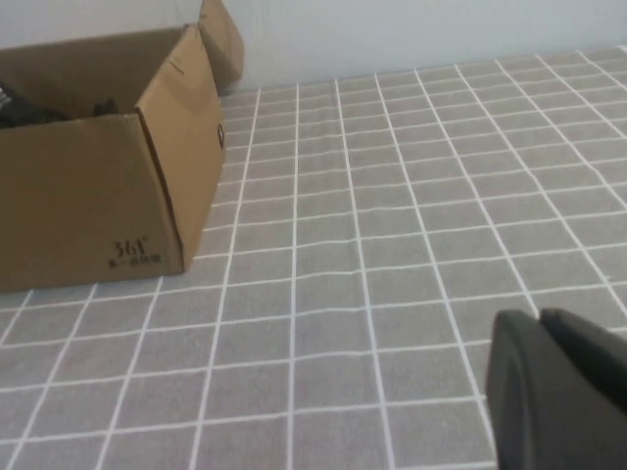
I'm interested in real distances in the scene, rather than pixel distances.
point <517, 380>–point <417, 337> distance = 9.9 inches.
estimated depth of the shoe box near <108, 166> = 14.9 inches.
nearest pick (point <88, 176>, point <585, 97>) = Point <88, 176>.
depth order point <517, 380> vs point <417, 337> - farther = Point <417, 337>.
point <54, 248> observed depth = 16.4 inches.
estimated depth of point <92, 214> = 15.8 inches.
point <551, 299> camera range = 14.2 inches.
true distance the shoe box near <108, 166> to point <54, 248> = 3.2 inches.
